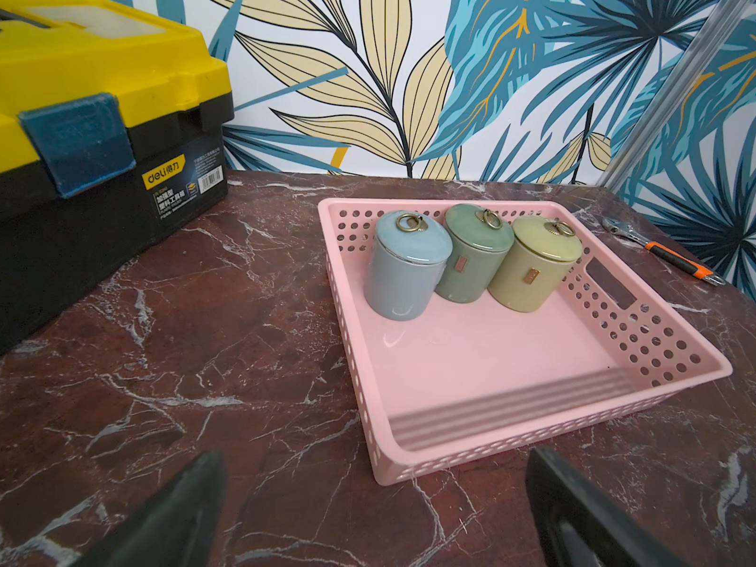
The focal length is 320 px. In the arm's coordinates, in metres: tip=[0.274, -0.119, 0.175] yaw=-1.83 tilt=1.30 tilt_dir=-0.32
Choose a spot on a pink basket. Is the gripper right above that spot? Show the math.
Pink basket: at (477, 379)
Where the gripper would land: (319, 564)
Gap right in the image ≈ 0.143 m
Gap up in the image ≈ 0.139 m
Image right, in the arm's axes = (cos(yaw), sin(yaw)) = (cos(-1.83), sin(-1.83)) = (-0.256, -0.967)
Image up, in the arm's axes = (-sin(yaw), cos(yaw)) = (0.967, -0.256)
Move = gap right × image right + gap up × image up = 0.143 × (-0.256, -0.967) + 0.139 × (0.967, -0.256) = (0.098, -0.174) m
Target = tip + move = (0.274, -0.119) + (0.098, -0.174) = (0.372, -0.293) m
Distance to move = √(0.098² + (-0.174)²) = 0.200 m
Lined up (within 0.02 m)? 0.200 ≥ 0.02, so no
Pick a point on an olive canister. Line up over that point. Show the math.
Olive canister: at (547, 249)
Where the gripper would land: (319, 564)
Gap right in the image ≈ 0.207 m
Gap up in the image ≈ 0.240 m
Image right, in the arm's axes = (cos(yaw), sin(yaw)) = (cos(-1.83), sin(-1.83)) = (-0.256, -0.967)
Image up, in the arm's axes = (-sin(yaw), cos(yaw)) = (0.967, -0.256)
Move = gap right × image right + gap up × image up = 0.207 × (-0.256, -0.967) + 0.240 × (0.967, -0.256) = (0.179, -0.262) m
Target = tip + move = (0.274, -0.119) + (0.179, -0.262) = (0.453, -0.381) m
Distance to move = √(0.179² + (-0.262)²) = 0.317 m
Lined up to begin with (within 0.02 m)? 0.317 ≥ 0.02, so no
